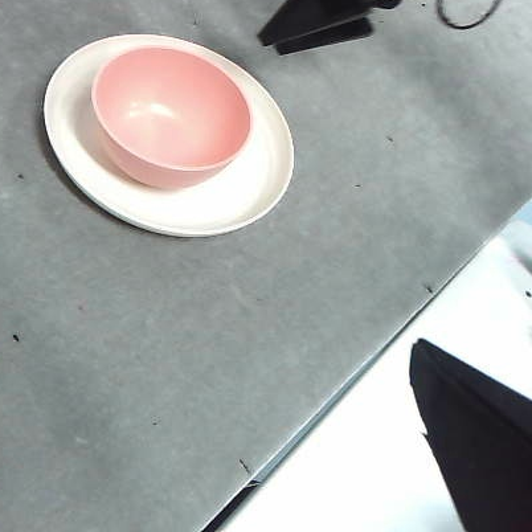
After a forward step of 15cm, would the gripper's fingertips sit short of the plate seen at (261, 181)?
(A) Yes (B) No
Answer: A
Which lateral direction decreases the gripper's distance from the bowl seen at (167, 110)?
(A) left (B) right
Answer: A
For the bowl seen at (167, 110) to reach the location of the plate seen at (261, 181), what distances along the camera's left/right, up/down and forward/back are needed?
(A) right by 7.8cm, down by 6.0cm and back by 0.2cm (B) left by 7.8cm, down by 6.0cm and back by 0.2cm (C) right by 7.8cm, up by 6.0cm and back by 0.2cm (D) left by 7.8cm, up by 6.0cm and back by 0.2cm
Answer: A
